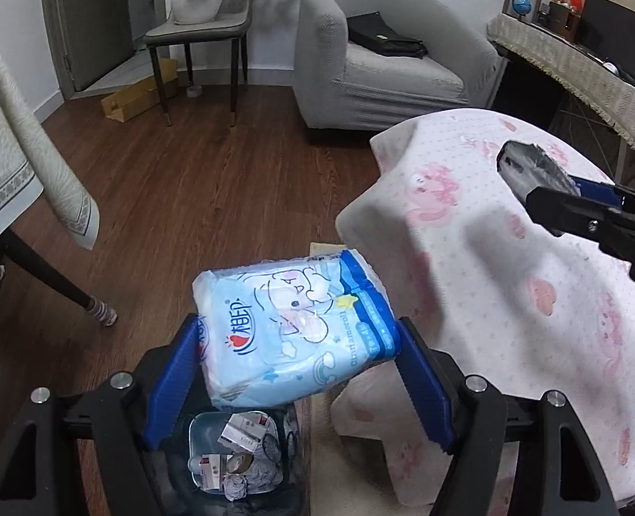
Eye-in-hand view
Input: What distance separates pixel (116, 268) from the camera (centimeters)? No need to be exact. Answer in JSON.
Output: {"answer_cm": 72}
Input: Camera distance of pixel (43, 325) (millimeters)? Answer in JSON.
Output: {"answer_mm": 569}
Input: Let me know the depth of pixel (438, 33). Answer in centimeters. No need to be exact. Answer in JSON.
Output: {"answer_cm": 95}
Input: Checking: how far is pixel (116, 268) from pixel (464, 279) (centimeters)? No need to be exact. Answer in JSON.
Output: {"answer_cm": 84}
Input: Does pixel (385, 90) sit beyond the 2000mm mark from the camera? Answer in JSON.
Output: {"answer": false}
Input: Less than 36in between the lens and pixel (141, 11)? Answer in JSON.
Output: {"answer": false}
